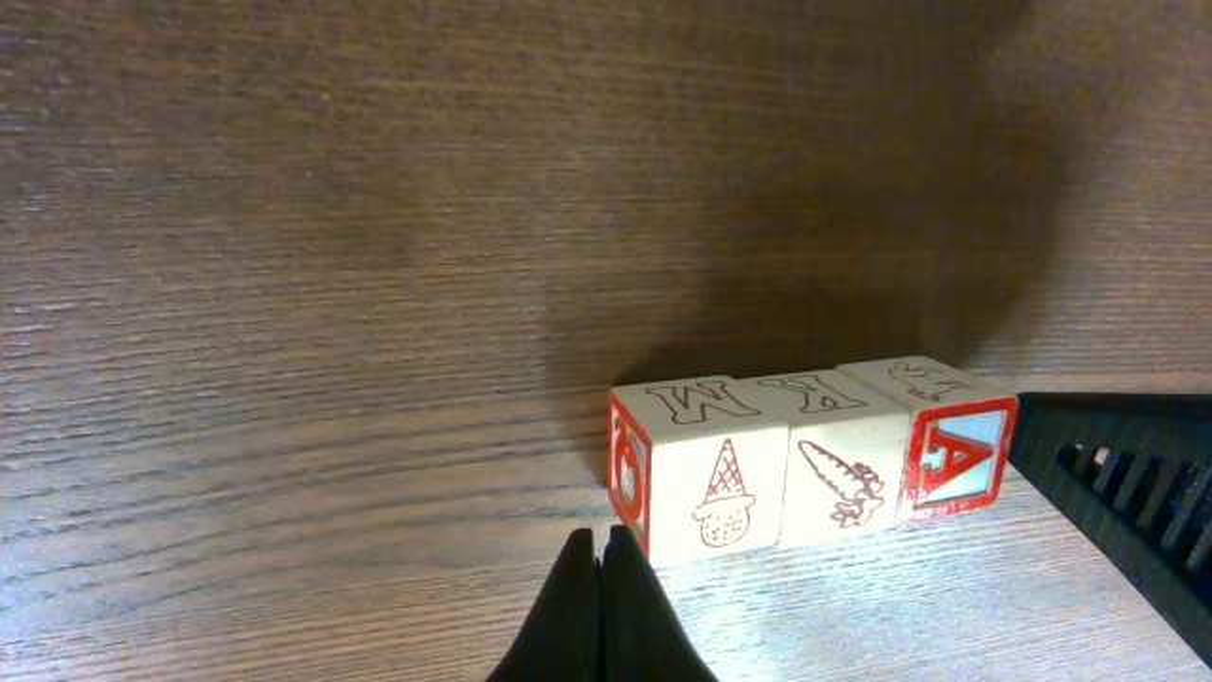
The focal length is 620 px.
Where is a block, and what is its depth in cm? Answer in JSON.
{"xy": [695, 442], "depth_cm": 12.0}
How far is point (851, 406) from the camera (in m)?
0.14
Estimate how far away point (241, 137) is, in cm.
11.1
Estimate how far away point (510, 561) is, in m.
0.15
